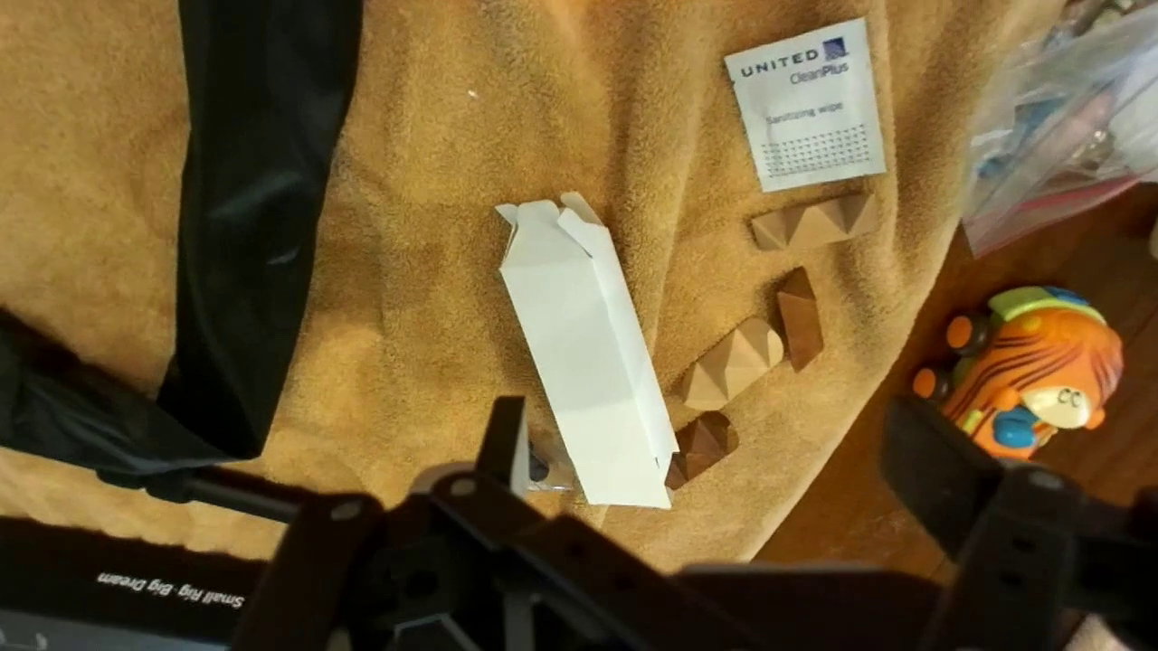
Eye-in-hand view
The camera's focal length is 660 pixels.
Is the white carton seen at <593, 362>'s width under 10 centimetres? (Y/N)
Y.
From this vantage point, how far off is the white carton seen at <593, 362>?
13.7 inches.
